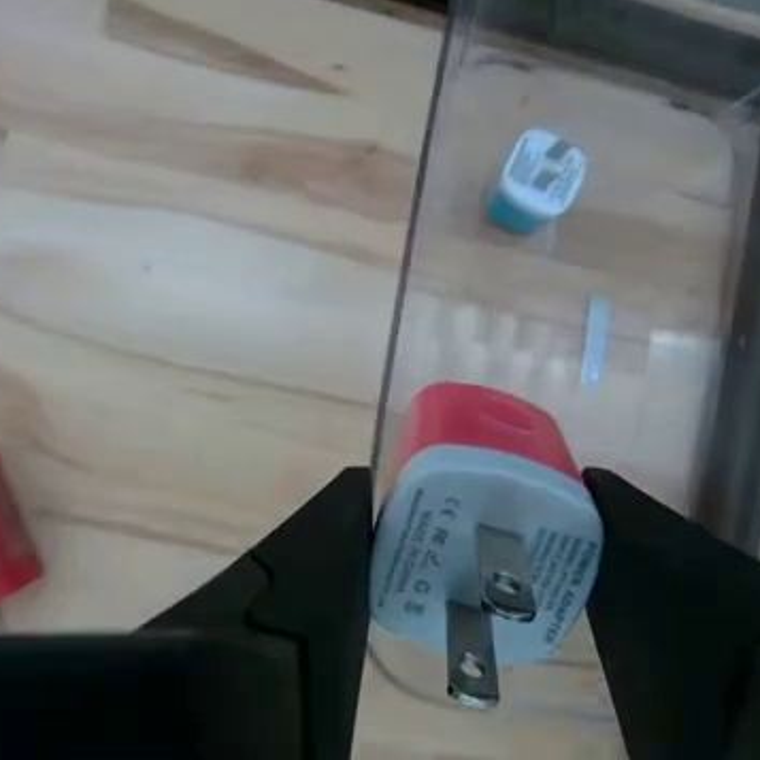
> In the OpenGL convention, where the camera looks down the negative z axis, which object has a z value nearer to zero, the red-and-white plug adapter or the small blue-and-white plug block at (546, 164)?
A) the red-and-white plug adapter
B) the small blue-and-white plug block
A) the red-and-white plug adapter
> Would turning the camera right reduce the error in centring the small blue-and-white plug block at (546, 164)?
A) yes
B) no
A) yes
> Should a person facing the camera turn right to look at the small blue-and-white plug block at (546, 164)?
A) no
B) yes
A) no
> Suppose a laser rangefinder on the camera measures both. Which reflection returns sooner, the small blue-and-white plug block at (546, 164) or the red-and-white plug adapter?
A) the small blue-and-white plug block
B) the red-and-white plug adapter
B) the red-and-white plug adapter
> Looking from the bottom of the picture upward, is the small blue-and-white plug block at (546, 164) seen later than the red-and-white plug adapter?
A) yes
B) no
A) yes
